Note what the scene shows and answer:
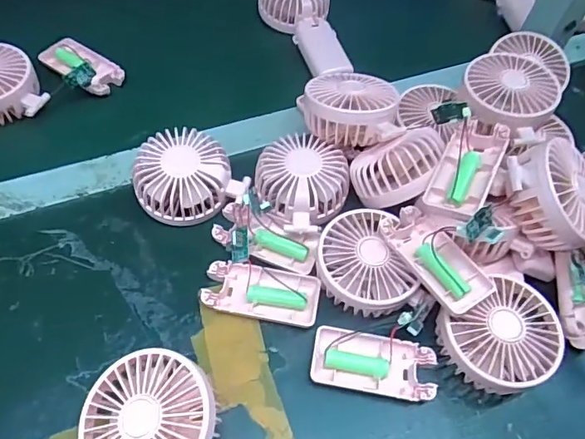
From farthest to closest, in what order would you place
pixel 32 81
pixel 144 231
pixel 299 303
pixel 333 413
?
pixel 32 81 > pixel 144 231 > pixel 299 303 > pixel 333 413

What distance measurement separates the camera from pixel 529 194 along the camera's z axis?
367mm

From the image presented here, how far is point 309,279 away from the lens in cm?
40.5

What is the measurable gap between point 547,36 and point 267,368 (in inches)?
18.85

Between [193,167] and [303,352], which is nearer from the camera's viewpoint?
[303,352]

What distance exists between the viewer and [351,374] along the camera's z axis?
364mm

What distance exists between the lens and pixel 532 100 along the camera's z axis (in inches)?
17.14

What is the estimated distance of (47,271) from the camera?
408 mm

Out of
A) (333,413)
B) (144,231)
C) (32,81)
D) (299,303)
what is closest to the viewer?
(333,413)

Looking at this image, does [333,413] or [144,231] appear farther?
[144,231]

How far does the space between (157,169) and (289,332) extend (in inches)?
7.08

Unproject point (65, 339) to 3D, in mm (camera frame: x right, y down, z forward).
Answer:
(-178, 94, 376)

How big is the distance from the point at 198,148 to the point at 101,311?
16.1 cm

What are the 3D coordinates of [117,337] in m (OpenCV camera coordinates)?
(-0.139, 0.094, 0.382)

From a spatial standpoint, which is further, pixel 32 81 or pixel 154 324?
pixel 32 81

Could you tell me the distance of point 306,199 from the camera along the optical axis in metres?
0.418

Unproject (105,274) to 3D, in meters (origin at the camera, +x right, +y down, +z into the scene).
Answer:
(-0.159, 0.047, 0.410)

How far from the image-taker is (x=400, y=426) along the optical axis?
0.356 m

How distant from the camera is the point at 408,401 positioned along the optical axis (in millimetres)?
362

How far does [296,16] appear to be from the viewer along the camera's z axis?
58.0 cm

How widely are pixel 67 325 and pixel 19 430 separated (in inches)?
3.11

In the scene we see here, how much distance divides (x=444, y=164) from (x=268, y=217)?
0.157 meters

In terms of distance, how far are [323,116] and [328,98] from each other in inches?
0.66
